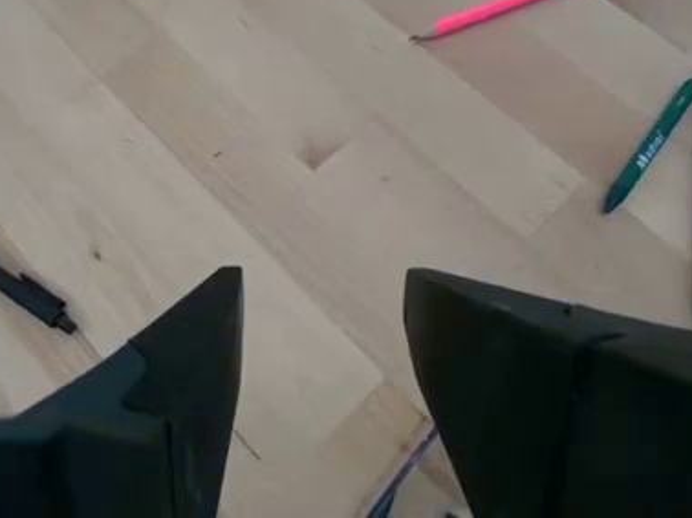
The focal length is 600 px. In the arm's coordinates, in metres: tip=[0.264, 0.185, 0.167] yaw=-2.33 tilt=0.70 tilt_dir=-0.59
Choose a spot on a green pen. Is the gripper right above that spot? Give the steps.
Green pen: at (685, 96)
Where the gripper would land: (351, 351)
Offset right in the image ≈ 0.179 m
Offset up in the image ≈ 0.127 m
Image right, in the arm's axes = (cos(yaw), sin(yaw)) = (cos(-2.33), sin(-2.33)) = (-0.688, -0.725)
Image up, in the arm's axes = (-sin(yaw), cos(yaw)) = (0.725, -0.688)
Move = offset right × image right + offset up × image up = 0.179 × (-0.688, -0.725) + 0.127 × (0.725, -0.688) = (-0.031, -0.217) m
Goal = tip + move = (0.264, 0.185) + (-0.031, -0.217) = (0.233, -0.032) m
Length of the move = √((-0.031)² + (-0.217)²) = 0.219 m
Lined up (within 0.02 m)? 0.219 ≥ 0.02, so no
